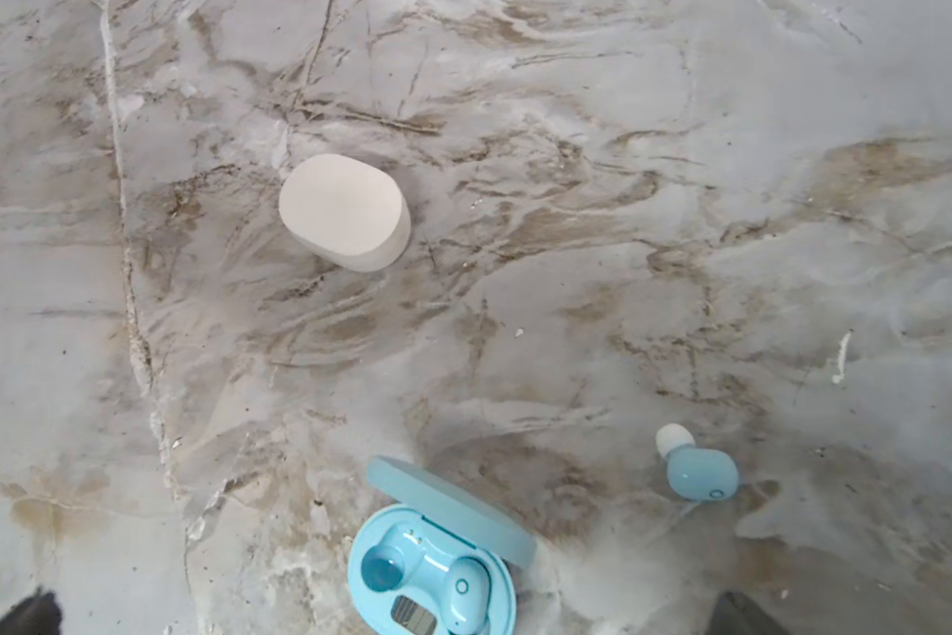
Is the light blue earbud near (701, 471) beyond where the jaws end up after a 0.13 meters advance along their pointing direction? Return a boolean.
false
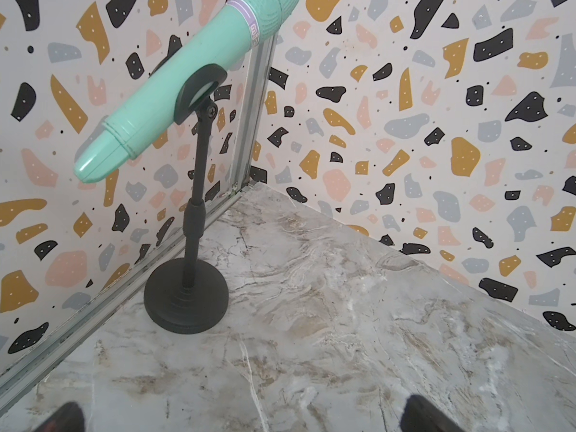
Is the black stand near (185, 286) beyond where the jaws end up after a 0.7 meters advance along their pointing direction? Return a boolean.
false
